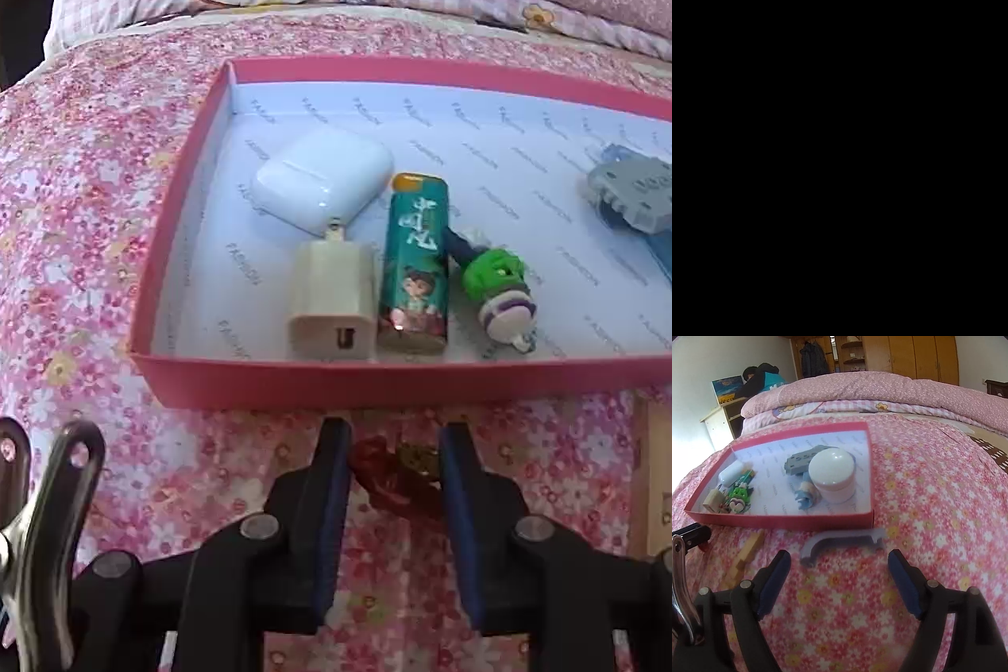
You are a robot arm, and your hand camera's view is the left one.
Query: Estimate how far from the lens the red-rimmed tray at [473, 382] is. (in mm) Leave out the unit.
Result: 129
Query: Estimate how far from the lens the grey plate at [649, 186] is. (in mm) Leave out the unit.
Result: 177
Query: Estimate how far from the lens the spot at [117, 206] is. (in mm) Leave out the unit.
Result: 198
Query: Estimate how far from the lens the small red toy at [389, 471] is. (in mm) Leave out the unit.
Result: 114
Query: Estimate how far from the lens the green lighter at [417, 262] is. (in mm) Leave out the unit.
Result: 164
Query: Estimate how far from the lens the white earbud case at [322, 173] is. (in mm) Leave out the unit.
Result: 174
